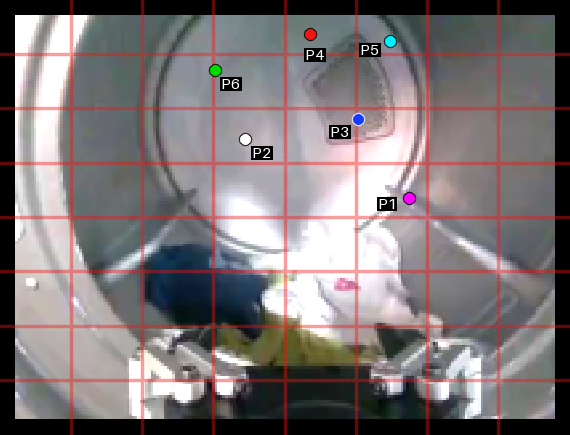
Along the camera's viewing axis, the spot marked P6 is 71.6 cm out.
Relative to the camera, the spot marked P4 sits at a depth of 68.5 cm.
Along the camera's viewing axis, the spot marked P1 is 74.1 cm out.
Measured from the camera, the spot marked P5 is 69.2 cm away.
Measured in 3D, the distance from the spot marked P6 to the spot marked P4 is 19.4 cm.
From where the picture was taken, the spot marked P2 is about 76.2 cm away.
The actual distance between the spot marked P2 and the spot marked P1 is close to 35.8 cm.
